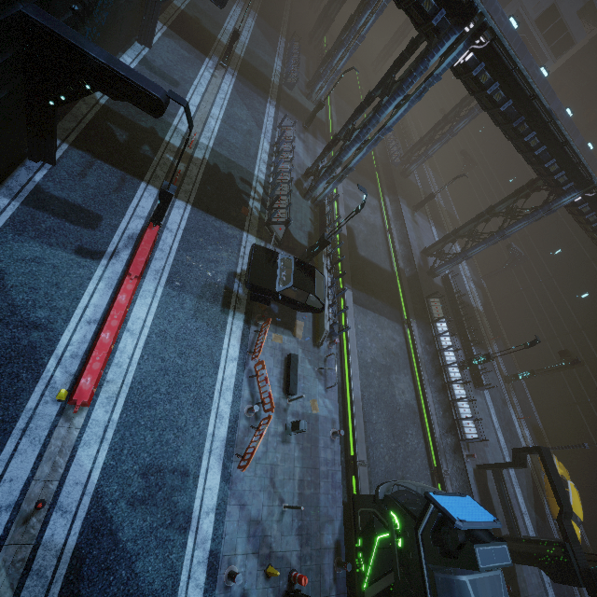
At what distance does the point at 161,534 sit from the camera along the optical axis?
8.38 meters

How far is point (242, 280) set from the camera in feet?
46.5

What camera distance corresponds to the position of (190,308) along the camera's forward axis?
39.3 ft

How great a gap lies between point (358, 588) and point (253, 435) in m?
6.78

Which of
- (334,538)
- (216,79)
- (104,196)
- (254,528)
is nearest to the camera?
(254,528)

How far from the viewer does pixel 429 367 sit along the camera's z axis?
70.6 ft

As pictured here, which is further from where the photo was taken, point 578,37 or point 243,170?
point 578,37

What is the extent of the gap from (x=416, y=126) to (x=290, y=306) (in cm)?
5523

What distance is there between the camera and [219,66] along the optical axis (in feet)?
72.0

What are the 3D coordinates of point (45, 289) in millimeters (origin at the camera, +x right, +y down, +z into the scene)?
(-7954, -278, 9375)

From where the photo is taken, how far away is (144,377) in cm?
989

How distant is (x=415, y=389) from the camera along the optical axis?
20062mm

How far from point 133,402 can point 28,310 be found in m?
4.12

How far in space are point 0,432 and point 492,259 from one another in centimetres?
4325

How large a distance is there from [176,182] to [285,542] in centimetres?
1561

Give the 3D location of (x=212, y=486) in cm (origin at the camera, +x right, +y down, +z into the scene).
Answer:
(-278, 607, 963)

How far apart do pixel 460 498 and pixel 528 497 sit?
15.5m

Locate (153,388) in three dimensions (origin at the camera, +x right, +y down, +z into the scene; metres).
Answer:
(-4.81, 2.99, 9.91)

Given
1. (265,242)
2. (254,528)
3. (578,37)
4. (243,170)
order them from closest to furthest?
(254,528) → (265,242) → (243,170) → (578,37)

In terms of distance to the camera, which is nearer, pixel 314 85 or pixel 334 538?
pixel 334 538

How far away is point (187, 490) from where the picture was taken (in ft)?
30.1

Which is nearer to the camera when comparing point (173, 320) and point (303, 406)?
point (173, 320)

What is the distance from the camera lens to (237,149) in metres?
18.7
